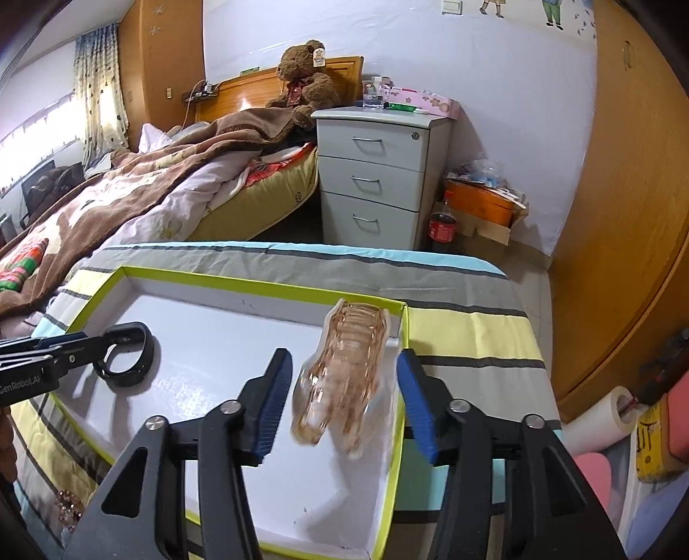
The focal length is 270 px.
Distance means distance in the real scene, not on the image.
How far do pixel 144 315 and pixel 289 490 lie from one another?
0.194 m

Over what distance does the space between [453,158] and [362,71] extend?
1.973ft

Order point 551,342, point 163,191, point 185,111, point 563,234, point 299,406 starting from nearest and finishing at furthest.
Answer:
point 299,406 < point 163,191 < point 551,342 < point 563,234 < point 185,111

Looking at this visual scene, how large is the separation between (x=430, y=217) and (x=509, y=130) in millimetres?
559

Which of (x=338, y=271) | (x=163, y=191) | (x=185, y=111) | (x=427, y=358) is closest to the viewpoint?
(x=427, y=358)

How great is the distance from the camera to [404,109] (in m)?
0.808

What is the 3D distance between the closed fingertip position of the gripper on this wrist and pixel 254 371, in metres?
0.069

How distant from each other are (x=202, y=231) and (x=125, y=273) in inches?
18.51

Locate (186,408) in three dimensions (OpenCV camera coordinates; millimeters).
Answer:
(-100, 76, 137)

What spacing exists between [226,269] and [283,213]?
2.203 ft

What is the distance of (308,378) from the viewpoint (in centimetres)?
11.1

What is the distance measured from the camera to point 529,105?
67.9cm

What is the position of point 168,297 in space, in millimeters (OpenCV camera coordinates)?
(-161, 7, 207)

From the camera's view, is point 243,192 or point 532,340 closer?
point 532,340

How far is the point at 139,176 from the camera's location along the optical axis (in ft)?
2.759

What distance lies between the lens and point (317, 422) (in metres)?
0.097

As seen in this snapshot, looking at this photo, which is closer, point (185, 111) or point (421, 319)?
point (421, 319)

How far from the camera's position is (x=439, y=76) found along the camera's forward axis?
2.649ft

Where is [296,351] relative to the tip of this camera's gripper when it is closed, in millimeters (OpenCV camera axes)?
(-32, 5, 45)

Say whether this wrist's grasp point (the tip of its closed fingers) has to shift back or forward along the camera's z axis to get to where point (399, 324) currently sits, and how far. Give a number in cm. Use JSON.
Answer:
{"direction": "forward", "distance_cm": 3.9}

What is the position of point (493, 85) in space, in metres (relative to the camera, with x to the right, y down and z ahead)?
(0.624, -0.840, 0.714)

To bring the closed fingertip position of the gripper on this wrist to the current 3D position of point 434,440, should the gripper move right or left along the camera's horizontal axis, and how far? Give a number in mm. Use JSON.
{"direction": "right", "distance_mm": 26}

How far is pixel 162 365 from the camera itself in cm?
15.8

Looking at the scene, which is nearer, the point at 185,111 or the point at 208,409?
the point at 208,409

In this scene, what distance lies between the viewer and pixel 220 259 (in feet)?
0.834

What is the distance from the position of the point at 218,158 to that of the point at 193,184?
0.509 ft

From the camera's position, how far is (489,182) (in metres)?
0.900
